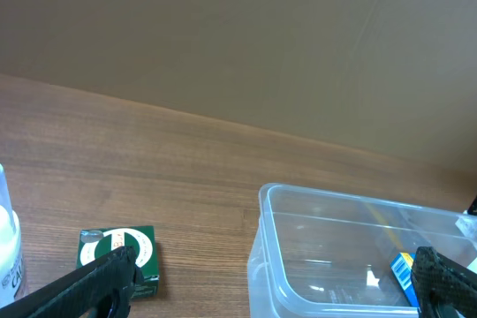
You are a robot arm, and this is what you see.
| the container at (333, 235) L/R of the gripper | right |
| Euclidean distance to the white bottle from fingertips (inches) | 6 |
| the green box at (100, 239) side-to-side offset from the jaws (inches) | 6 to the left |
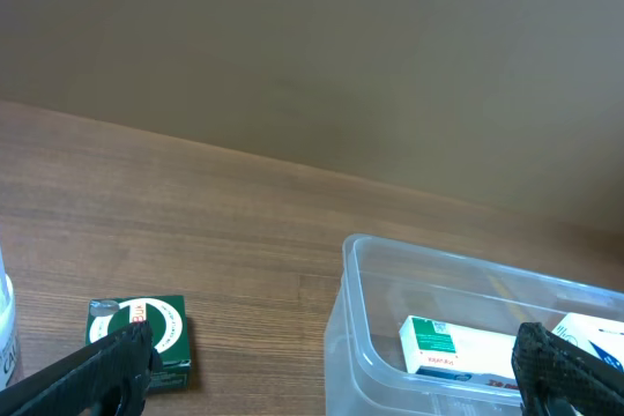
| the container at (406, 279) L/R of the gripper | right |
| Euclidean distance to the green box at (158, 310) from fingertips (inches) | 8 |
